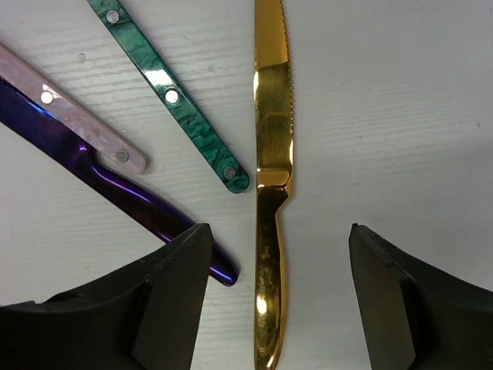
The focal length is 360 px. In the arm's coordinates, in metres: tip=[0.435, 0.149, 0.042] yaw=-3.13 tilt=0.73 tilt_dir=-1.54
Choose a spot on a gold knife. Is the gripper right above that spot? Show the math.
Gold knife: at (271, 193)
Where the gripper would land: (280, 214)
Gap right in the picture ≈ -0.005 m
Gap up in the picture ≈ 0.011 m
Picture right, in the arm's axes = (cos(yaw), sin(yaw)) = (cos(-3.13), sin(-3.13)) = (-1.000, -0.012)
Picture up, in the arm's axes = (-sin(yaw), cos(yaw)) = (0.012, -1.000)
Move = gap right × picture right + gap up × picture up = -0.005 × (-1.000, -0.012) + 0.011 × (0.012, -1.000) = (0.005, -0.011) m
Target = tip + move = (0.435, 0.149) + (0.005, -0.011) = (0.440, 0.138) m
Length of the move = √(0.005² + (-0.011)²) = 0.012 m
Lined up (within 0.02 m)? 0.012 < 0.02, so yes
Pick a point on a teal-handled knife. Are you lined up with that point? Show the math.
Teal-handled knife: at (168, 93)
Where the gripper would land: (280, 214)
Gap right in the picture ≈ -0.054 m
Gap up in the picture ≈ 0.061 m
Picture right, in the arm's axes = (cos(yaw), sin(yaw)) = (cos(-3.13), sin(-3.13)) = (-1.000, -0.012)
Picture up, in the arm's axes = (-sin(yaw), cos(yaw)) = (0.012, -1.000)
Move = gap right × picture right + gap up × picture up = -0.054 × (-1.000, -0.012) + 0.061 × (0.012, -1.000) = (0.055, -0.060) m
Target = tip + move = (0.435, 0.149) + (0.055, -0.060) = (0.490, 0.089) m
Length of the move = √(0.055² + (-0.060)²) = 0.081 m
Lined up (within 0.02 m)? 0.081 ≥ 0.02, so no
